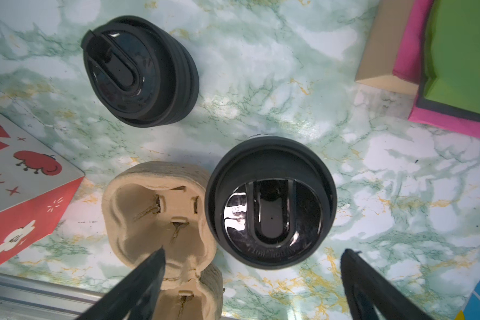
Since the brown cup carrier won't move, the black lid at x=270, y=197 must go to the left in the image to meet it.
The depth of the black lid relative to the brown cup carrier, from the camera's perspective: closer.
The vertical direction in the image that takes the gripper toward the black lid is up.
